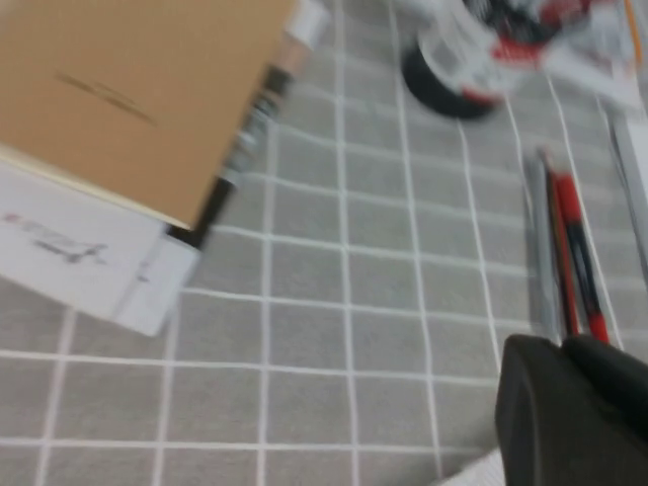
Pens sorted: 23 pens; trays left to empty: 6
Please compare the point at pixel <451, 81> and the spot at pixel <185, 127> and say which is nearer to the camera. The spot at pixel <185, 127>
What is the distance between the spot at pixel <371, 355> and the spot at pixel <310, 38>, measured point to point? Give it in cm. 22.8 cm
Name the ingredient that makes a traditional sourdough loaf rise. A sourdough starter (wild yeast)
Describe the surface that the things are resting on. They are on a grey surface divided into squares by pale lines.
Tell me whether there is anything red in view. Yes, there is.
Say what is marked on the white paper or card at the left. Small red and dark printing
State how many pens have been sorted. 23 pens
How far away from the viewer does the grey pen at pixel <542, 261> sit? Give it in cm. 40.5 cm
